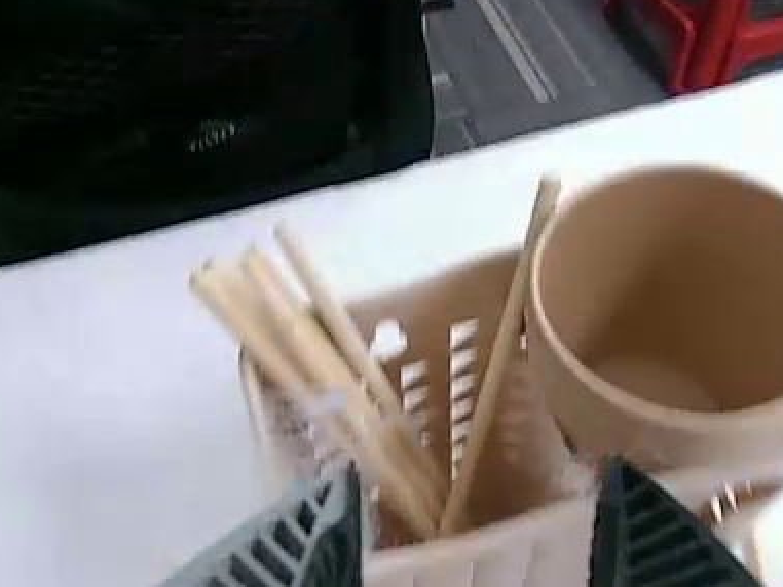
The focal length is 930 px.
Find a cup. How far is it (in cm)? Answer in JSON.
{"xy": [693, 300], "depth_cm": 25.2}
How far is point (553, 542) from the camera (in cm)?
23.6
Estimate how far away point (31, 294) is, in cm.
40.1
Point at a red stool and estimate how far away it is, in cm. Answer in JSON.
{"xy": [716, 37], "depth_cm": 137.1}
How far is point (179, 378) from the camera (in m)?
0.38
